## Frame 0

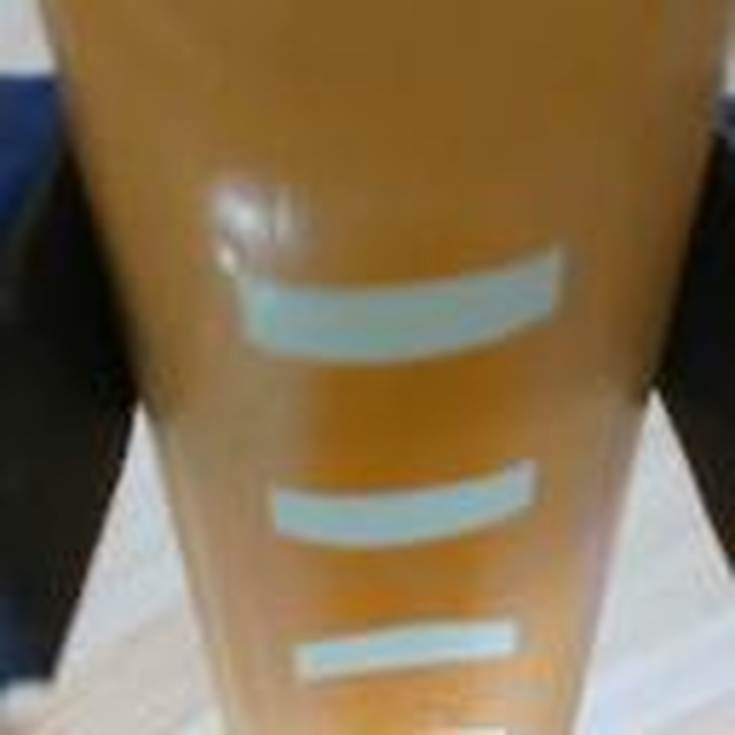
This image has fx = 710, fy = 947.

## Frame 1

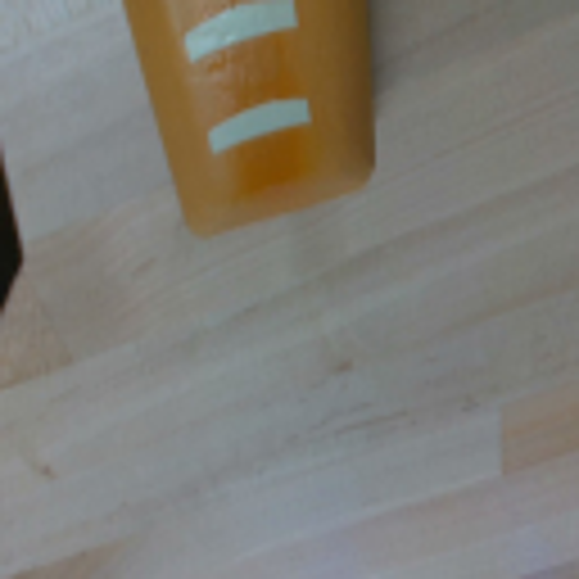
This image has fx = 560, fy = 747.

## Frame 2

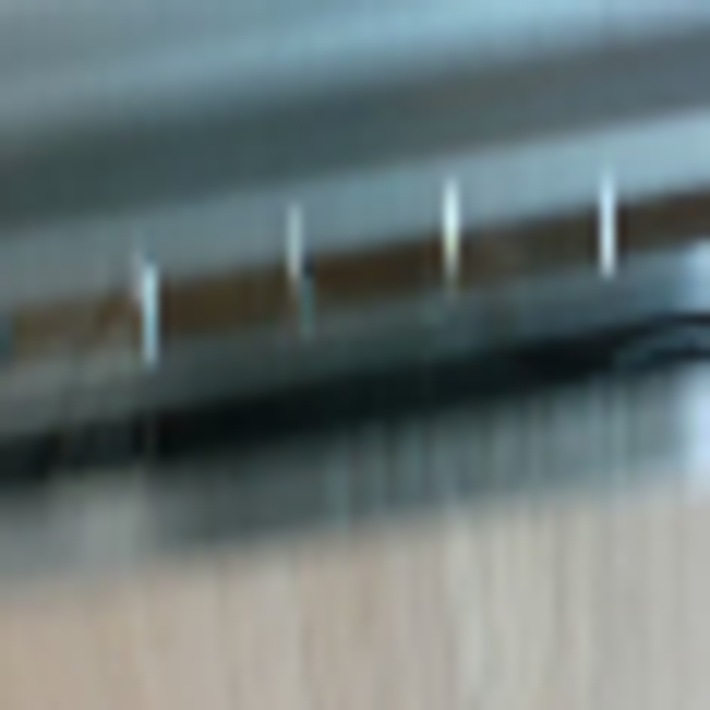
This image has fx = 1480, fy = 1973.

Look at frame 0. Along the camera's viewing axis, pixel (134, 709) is 19 centimetres out.
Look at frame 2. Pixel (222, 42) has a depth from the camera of 28 centimetres.
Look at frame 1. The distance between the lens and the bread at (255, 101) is 11 centimetres.
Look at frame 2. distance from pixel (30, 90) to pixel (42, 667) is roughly 10 centimetres
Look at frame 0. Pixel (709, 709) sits 23 centimetres from the camera.
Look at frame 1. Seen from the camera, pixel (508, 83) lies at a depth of 14 centimetres.
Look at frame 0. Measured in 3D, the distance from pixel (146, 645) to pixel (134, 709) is 2 centimetres.
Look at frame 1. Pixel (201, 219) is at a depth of 12 centimetres.
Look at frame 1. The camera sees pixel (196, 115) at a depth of 11 centimetres.
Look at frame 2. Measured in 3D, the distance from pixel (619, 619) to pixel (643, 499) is 2 centimetres.
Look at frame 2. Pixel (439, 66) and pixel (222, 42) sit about 4 centimetres from each other.
